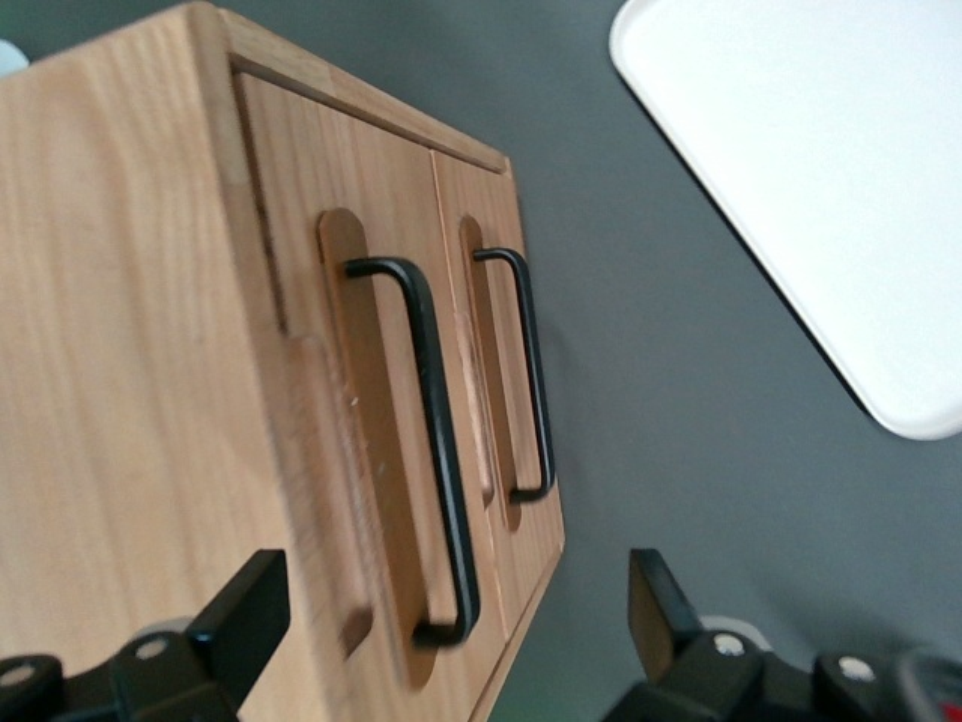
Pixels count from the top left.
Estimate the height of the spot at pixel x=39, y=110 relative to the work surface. About 338 millimetres
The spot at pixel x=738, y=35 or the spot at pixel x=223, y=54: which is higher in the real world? The spot at pixel x=223, y=54
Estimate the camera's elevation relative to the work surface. About 481 millimetres
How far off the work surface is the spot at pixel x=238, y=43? About 316 millimetres
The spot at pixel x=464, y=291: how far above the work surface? About 153 millimetres
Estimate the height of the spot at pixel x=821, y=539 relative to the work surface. About 0 millimetres
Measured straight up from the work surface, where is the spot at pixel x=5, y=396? About 340 millimetres
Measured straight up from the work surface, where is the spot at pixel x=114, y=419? About 340 millimetres
